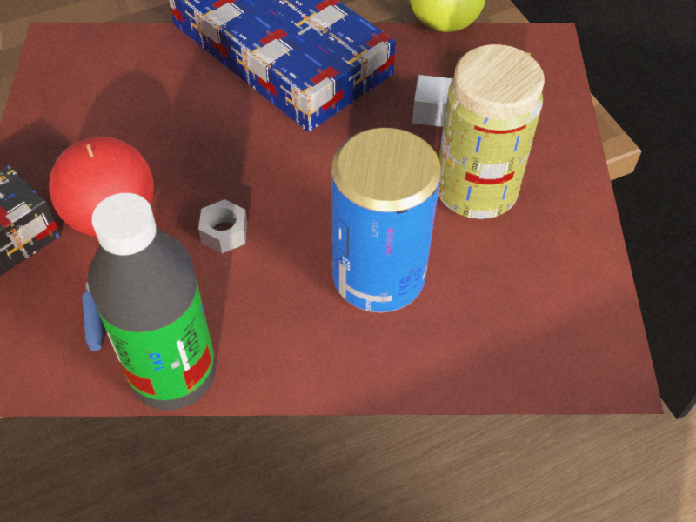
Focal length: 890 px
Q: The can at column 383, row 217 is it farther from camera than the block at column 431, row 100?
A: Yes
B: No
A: B
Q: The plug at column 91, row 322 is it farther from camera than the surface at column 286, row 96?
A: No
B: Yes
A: A
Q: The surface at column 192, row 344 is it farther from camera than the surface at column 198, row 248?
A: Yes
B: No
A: B
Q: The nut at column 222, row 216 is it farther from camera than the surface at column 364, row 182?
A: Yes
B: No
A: A
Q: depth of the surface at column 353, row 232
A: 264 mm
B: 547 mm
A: B
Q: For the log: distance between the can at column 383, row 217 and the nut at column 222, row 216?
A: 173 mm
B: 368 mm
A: A
